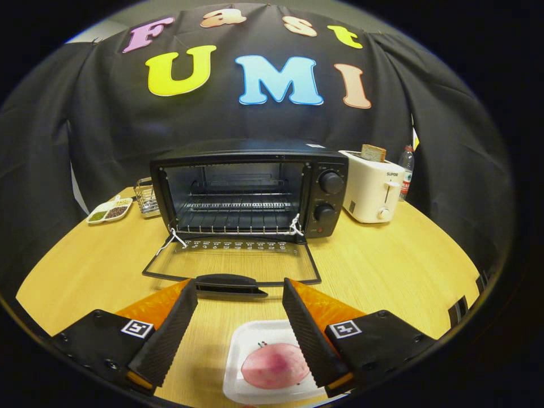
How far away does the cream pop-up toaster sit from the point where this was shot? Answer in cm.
37.5cm
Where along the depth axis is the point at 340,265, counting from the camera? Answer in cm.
28.0cm
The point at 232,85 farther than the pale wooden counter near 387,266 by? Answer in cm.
28.8cm
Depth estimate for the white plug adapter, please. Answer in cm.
The camera can't see the white plug adapter from here.
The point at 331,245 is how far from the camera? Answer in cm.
33.0cm
